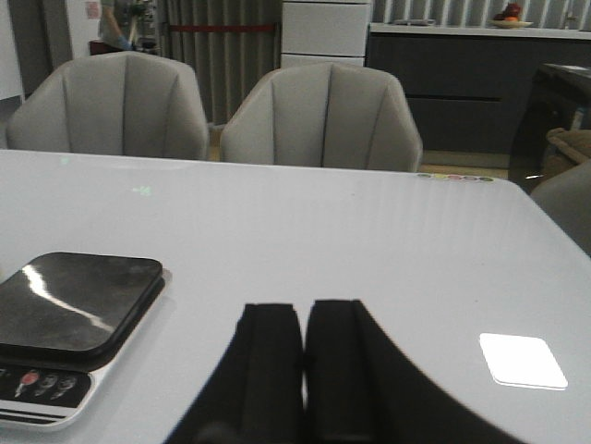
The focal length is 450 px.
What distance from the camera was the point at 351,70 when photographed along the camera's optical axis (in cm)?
116.8

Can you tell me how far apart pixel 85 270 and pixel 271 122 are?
776 mm

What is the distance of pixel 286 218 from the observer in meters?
0.668

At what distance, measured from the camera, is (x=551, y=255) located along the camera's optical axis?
0.584m

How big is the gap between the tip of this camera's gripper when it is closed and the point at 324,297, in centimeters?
37.4

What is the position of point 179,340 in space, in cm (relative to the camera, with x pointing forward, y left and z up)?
(41.4, 10.3, -11.7)

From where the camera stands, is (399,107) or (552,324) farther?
(399,107)

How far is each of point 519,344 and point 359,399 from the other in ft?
1.342

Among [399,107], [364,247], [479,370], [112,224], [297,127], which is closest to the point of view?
[479,370]

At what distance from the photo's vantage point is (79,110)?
1.181 meters

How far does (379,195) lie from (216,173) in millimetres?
302

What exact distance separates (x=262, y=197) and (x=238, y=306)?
0.301 metres

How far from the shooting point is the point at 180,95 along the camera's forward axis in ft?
3.741

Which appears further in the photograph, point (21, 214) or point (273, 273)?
point (21, 214)

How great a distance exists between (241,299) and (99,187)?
41.9 centimetres

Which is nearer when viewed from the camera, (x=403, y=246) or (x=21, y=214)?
(x=403, y=246)

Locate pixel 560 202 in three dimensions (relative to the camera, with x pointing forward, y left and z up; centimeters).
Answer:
(73.7, -43.1, 1.5)

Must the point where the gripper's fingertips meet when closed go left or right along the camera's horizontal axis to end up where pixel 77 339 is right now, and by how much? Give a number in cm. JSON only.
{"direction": "left", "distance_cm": 17.2}

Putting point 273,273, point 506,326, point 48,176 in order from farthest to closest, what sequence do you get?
point 48,176 > point 273,273 > point 506,326

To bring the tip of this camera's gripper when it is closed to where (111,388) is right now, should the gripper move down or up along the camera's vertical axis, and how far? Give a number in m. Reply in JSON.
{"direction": "down", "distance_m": 0.107}

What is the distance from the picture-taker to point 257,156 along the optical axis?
3.755ft

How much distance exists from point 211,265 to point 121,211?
220 mm

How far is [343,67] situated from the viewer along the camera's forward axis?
1180 millimetres

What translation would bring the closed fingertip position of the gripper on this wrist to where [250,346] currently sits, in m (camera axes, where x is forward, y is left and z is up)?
(-0.025, 0.011, 0.005)

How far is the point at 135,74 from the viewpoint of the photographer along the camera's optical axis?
120.4 cm

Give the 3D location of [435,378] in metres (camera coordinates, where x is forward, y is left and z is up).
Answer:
(0.381, -0.119, -0.139)

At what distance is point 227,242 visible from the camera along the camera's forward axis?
596 millimetres
